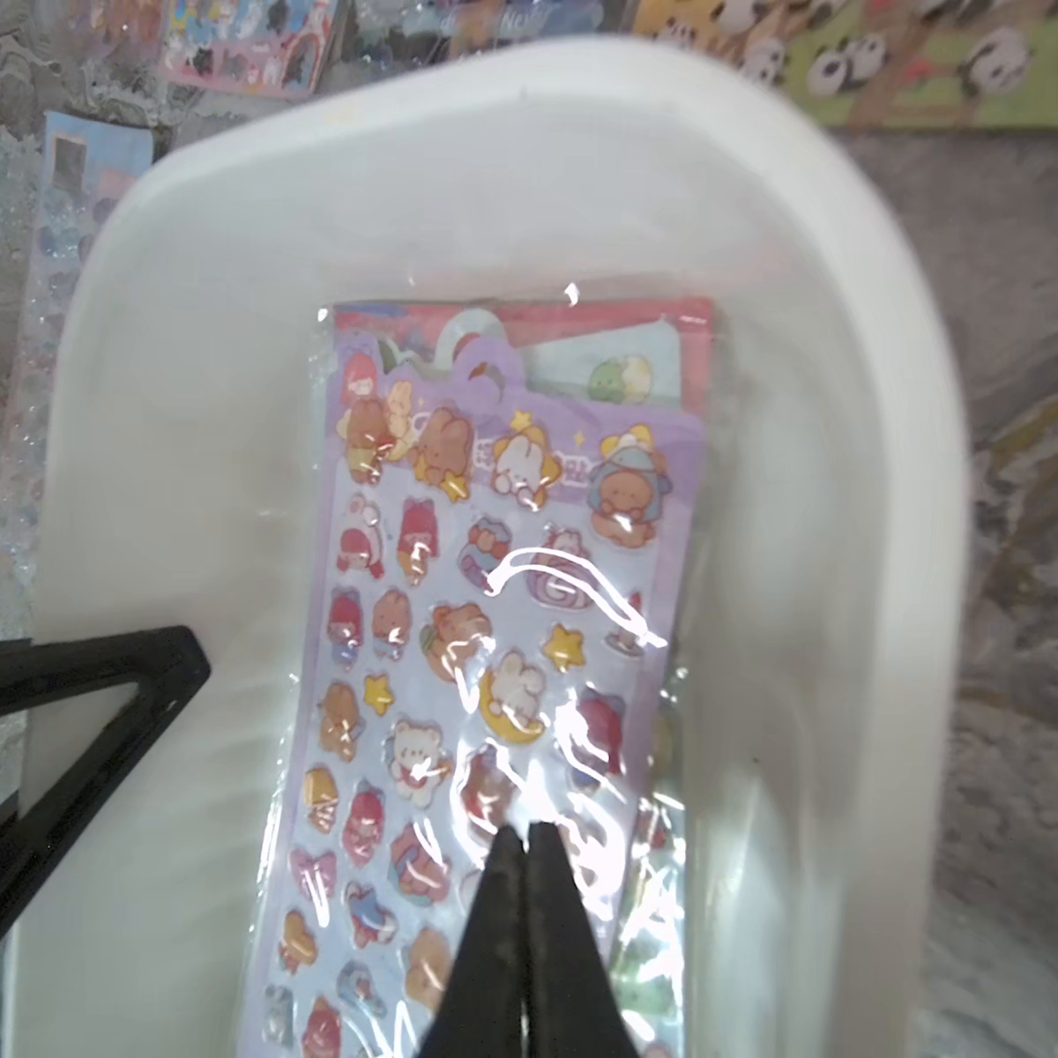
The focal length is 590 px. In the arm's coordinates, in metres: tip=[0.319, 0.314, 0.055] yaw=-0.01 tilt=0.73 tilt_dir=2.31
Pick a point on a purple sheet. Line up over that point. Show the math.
Purple sheet: pixel (451, 596)
Spot straight below the gripper: (609, 796)
Error right in the picture ≈ -0.036 m
Error up in the picture ≈ 0.037 m
Picture right, in the arm's axes = (cos(yaw), sin(yaw)) = (cos(-0.01), sin(-0.01)) = (1.000, -0.010)
Picture up, in the arm's axes = (-sin(yaw), cos(yaw)) = (0.010, 1.000)
Move = error right × picture right + error up × picture up = -0.036 × (1.000, -0.010) + 0.037 × (0.010, 1.000) = (-0.036, 0.037) m
New position = tip + move = (0.319, 0.314) + (-0.036, 0.037) = (0.283, 0.351) m
Length of the move = √((-0.036)² + 0.037²) = 0.052 m
Lined up already (within 0.02 m)? 0.052 ≥ 0.02, so no
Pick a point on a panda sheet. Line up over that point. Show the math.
Panda sheet: pixel (1002, 56)
Spot straight below the gripper: (609, 796)
Error right in the picture ≈ 0.067 m
Error up in the picture ≈ 0.124 m
Picture right, in the arm's axes = (cos(yaw), sin(yaw)) = (cos(-0.01), sin(-0.01)) = (1.000, -0.010)
Picture up, in the arm's axes = (-sin(yaw), cos(yaw)) = (0.010, 1.000)
Move = error right × picture right + error up × picture up = 0.067 × (1.000, -0.010) + 0.124 × (0.010, 1.000) = (0.068, 0.123) m
New position = tip + move = (0.319, 0.314) + (0.068, 0.123) = (0.387, 0.437) m
Length of the move = √(0.068² + 0.123²) = 0.141 m
Lined up already (within 0.02 m)? 0.141 ≥ 0.02, so no
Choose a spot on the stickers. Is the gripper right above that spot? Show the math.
Stickers: pixel (635, 365)
Spot straight below the gripper: (609, 796)
Error right in the picture ≈ 0.008 m
Error up in the picture ≈ 0.079 m
Picture right, in the arm's axes = (cos(yaw), sin(yaw)) = (cos(-0.01), sin(-0.01)) = (1.000, -0.010)
Picture up, in the arm's axes = (-sin(yaw), cos(yaw)) = (0.010, 1.000)
Move = error right × picture right + error up × picture up = 0.008 × (1.000, -0.010) + 0.079 × (0.010, 1.000) = (0.009, 0.079) m
New position = tip + move = (0.319, 0.314) + (0.009, 0.079) = (0.328, 0.393) m
Length of the move = √(0.009² + 0.079²) = 0.080 m
Lined up (within 0.02 m)? 0.080 ≥ 0.02, so no
